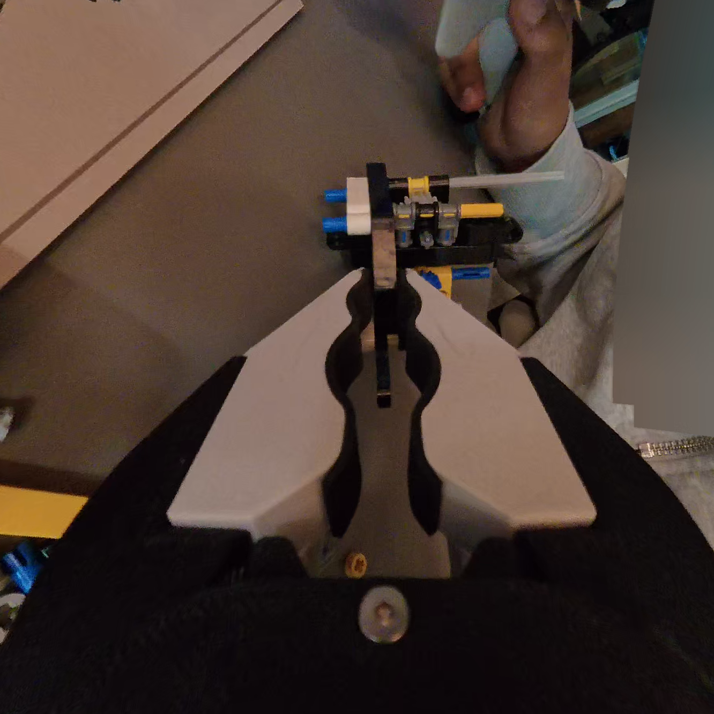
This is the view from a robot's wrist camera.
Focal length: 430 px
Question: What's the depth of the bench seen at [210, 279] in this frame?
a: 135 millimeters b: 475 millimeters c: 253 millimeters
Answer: a

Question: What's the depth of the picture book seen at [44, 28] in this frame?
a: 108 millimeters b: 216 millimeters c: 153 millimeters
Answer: a

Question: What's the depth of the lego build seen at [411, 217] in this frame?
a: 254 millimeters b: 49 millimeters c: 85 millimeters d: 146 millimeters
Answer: d

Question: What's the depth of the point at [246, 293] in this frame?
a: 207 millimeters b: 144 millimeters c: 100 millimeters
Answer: b

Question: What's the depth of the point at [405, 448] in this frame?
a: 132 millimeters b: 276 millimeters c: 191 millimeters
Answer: c

